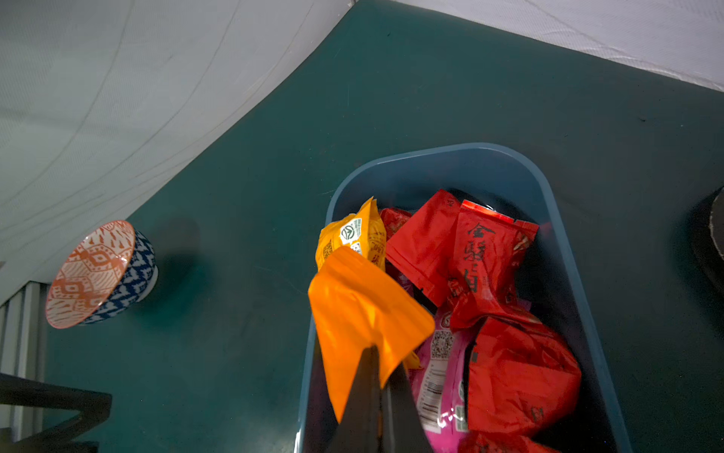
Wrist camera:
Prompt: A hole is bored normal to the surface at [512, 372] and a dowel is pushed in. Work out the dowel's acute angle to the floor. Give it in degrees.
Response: 82

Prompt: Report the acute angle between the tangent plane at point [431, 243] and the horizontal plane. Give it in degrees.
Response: 11

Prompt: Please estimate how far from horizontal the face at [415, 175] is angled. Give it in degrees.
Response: 80

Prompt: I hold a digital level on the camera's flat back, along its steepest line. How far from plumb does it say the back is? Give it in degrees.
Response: 57

